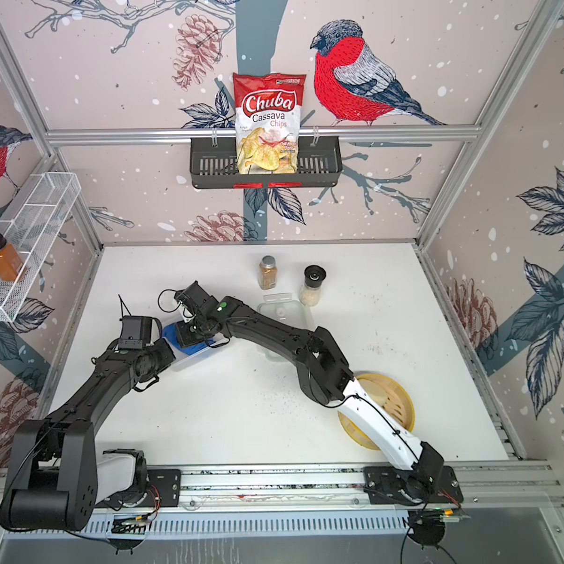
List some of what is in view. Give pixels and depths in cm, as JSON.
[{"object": "black cap salt shaker", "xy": [314, 275], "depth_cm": 98.8}, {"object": "aluminium front rail", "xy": [543, 481], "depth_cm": 76.5}, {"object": "white wire mesh shelf", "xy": [31, 223], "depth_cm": 85.3}, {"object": "orange sauce bottle", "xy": [0, 257], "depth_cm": 67.3}, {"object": "red cassava chips bag", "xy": [268, 107], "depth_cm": 86.5}, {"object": "brown spice jar", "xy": [268, 271], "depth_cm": 104.0}]
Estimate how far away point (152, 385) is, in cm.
72.5
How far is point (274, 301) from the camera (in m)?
1.063
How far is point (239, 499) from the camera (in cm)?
73.5
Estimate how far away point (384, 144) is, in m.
1.019
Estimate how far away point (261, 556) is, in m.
0.671
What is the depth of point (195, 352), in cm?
88.1
